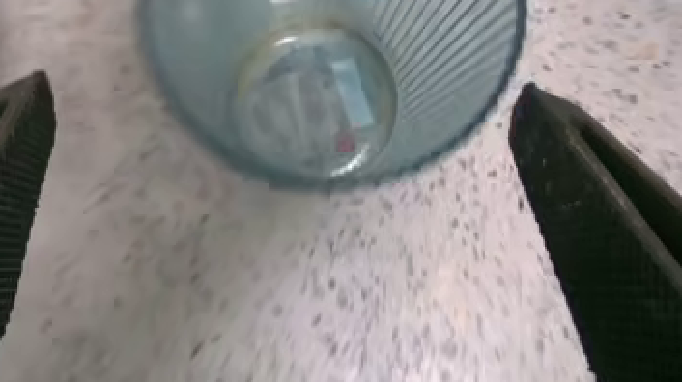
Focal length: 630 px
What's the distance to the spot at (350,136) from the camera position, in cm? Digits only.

23.8

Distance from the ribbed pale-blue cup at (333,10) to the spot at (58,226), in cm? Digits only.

13.3

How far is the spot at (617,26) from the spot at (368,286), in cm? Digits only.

13.6

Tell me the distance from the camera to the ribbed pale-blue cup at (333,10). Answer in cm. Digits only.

22.8

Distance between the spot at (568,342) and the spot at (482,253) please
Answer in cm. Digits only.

4.1

